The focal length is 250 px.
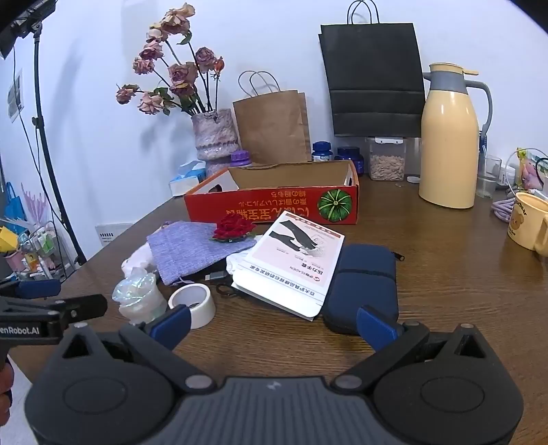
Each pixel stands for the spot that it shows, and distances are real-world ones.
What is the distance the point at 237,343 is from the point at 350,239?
23.6 centimetres

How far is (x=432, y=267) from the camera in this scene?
0.950 feet

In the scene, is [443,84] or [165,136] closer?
[443,84]

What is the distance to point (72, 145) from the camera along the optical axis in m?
0.926

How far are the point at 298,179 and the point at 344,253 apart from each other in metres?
0.365

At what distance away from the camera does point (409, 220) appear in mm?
414

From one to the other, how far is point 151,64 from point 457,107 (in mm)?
788

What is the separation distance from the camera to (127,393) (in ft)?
0.148

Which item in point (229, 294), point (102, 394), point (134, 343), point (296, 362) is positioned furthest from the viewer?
point (229, 294)

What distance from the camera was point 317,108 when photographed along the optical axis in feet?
2.184

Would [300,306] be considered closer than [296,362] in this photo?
No

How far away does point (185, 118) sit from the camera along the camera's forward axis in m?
0.771

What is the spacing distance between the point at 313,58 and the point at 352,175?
16.94 inches

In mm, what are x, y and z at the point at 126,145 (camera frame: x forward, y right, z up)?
(871, -621, 421)

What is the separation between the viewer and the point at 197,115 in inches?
24.93

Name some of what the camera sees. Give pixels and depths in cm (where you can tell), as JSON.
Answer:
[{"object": "cup", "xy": [139, 294], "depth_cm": 24.3}, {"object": "white printed box", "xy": [291, 264], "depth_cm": 27.5}, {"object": "yellow thermos", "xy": [449, 137], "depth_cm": 37.3}, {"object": "yellow mug", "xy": [527, 223]}, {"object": "navy case", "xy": [363, 281], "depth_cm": 25.0}]

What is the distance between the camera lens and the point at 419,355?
0.069 m

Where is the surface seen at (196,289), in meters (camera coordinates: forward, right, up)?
(0.281, -0.091, -0.049)
